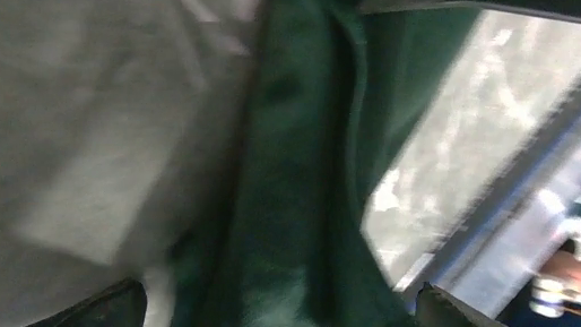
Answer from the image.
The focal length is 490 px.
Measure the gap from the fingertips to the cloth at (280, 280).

16 mm.

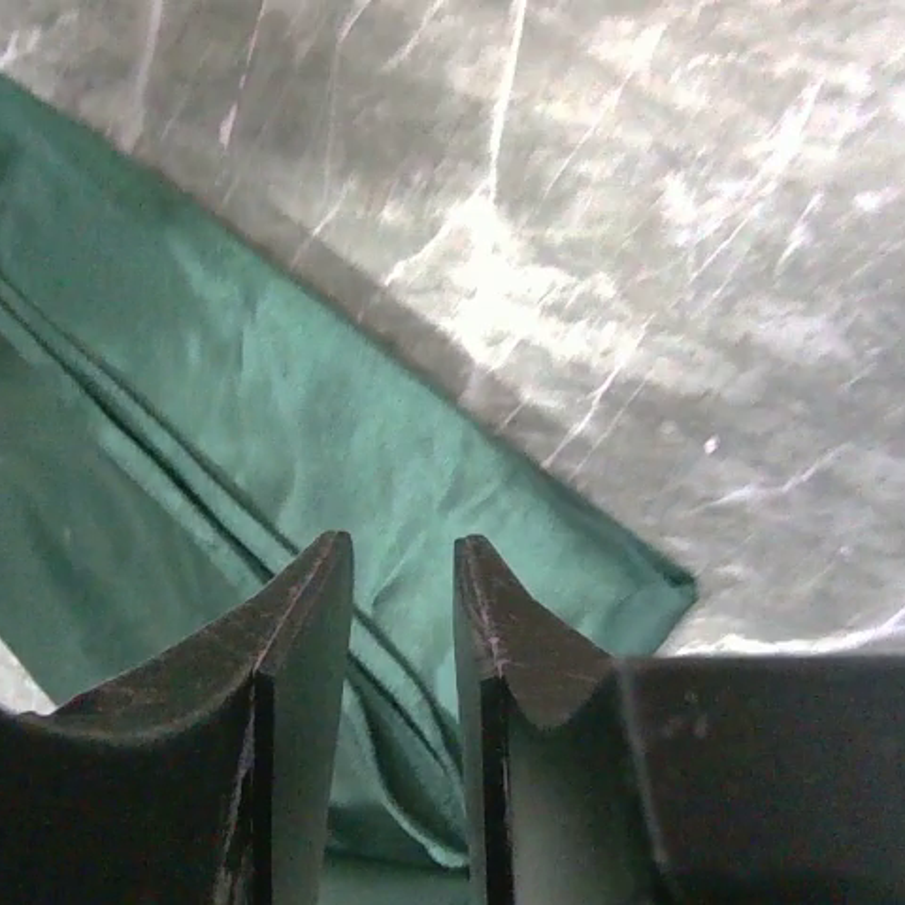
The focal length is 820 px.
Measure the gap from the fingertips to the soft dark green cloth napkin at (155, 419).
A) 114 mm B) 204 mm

A) 114 mm

